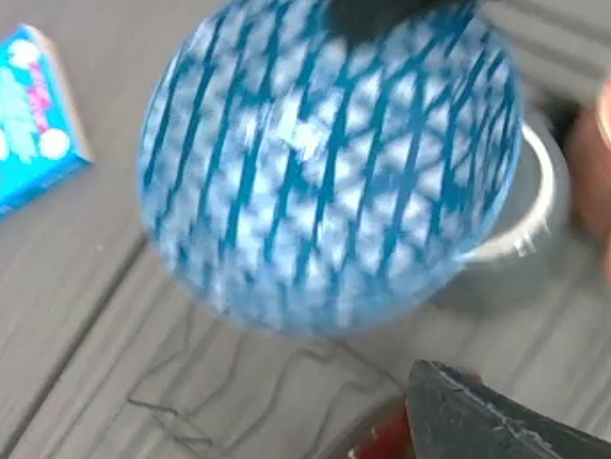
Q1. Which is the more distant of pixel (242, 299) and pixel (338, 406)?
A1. pixel (338, 406)

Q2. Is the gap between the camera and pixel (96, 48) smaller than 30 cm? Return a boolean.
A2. false

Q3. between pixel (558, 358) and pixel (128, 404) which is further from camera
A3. pixel (128, 404)

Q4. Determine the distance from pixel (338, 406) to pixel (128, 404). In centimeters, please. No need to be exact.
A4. 15 cm

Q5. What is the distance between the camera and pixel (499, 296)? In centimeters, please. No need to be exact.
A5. 37 cm

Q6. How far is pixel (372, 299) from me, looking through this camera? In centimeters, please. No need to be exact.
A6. 20 cm

